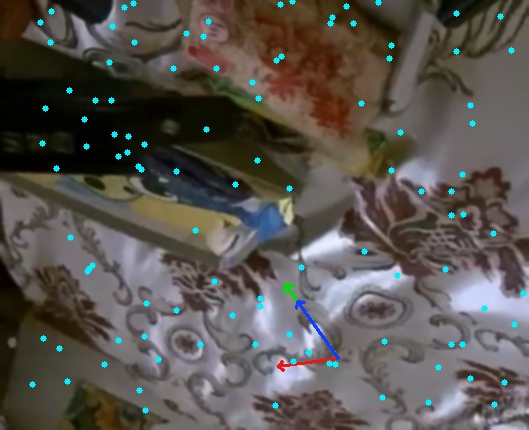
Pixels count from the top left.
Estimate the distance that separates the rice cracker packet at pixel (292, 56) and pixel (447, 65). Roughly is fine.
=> ~6 centimetres
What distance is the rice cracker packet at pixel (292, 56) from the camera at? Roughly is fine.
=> Roughly 20 centimetres.
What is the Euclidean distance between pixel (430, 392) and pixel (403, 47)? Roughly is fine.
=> 49 centimetres
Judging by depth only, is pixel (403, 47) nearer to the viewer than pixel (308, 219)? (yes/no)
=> Yes.
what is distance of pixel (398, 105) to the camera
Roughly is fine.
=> 20 centimetres, roughly.
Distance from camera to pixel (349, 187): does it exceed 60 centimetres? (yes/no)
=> No.
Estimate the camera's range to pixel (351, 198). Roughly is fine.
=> I'd say 33 centimetres.
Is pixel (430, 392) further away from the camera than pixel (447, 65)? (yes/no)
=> Yes.
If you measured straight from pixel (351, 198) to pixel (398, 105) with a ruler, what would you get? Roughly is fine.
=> Estimated: 14 centimetres.
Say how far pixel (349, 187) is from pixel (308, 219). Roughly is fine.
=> Close to 8 centimetres.
